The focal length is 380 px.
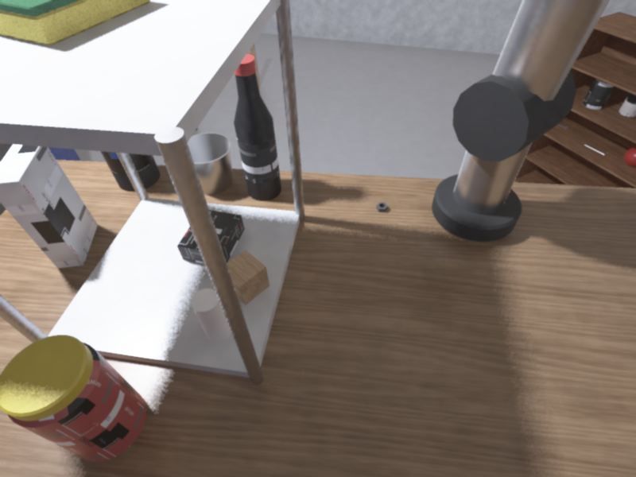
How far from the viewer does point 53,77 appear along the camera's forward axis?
259mm

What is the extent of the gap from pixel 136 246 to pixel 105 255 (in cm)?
4.5

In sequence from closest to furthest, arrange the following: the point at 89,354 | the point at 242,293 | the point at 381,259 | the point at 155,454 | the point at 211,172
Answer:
the point at 89,354 → the point at 155,454 → the point at 242,293 → the point at 381,259 → the point at 211,172

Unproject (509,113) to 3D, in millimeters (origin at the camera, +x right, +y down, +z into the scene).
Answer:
(222, -145, 442)

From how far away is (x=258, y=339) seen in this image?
1.550 ft

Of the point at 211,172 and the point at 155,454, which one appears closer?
the point at 155,454

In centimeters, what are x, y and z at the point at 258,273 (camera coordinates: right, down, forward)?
(-7.6, 4.6, 49.1)

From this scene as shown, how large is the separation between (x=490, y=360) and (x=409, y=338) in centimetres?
9.8

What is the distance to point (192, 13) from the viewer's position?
1.112ft

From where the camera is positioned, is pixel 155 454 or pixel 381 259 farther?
pixel 381 259

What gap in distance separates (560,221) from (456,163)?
1430 millimetres

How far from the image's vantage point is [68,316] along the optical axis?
502mm

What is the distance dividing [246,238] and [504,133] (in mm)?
379

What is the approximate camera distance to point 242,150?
0.599 meters

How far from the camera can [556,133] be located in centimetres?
162.0

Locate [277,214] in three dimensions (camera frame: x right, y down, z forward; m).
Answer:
(-0.067, -0.040, 0.622)

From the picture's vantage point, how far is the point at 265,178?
631 millimetres

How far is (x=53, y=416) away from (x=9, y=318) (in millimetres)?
177

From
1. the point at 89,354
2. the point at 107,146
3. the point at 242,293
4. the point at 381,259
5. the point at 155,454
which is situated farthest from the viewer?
the point at 381,259

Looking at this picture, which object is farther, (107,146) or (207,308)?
(207,308)

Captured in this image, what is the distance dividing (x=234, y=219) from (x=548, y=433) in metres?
0.470

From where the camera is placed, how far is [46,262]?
0.584 m

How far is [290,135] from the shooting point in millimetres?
510
